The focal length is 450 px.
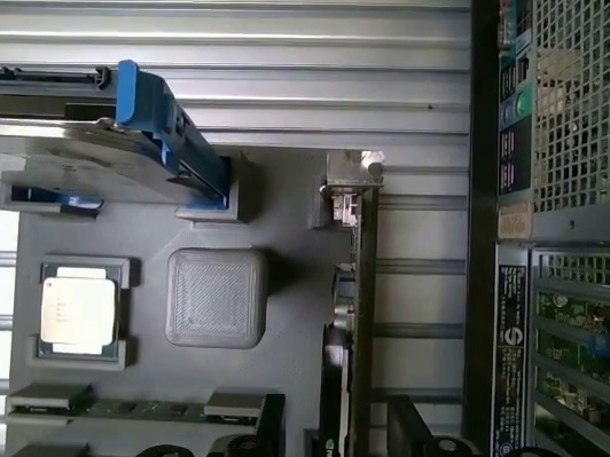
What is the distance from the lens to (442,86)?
0.284m

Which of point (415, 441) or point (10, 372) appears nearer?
point (415, 441)

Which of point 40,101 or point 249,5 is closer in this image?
point 40,101

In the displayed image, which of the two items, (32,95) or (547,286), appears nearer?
(32,95)

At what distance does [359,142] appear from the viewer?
0.928 ft

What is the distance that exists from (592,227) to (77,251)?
0.878ft

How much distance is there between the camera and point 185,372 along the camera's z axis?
26.8cm

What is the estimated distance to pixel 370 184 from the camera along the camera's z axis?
153mm

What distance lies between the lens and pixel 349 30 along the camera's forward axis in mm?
286

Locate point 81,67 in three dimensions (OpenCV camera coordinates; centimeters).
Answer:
(-14.2, -10.3, 28.6)

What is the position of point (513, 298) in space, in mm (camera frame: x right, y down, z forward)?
(119, 40, 258)

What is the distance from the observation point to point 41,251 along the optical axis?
0.271 meters

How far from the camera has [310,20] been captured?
0.938 feet

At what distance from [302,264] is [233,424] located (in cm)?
9.8

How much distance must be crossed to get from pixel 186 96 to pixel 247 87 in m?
0.039

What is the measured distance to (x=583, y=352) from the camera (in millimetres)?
252

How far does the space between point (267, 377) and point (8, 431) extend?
160mm
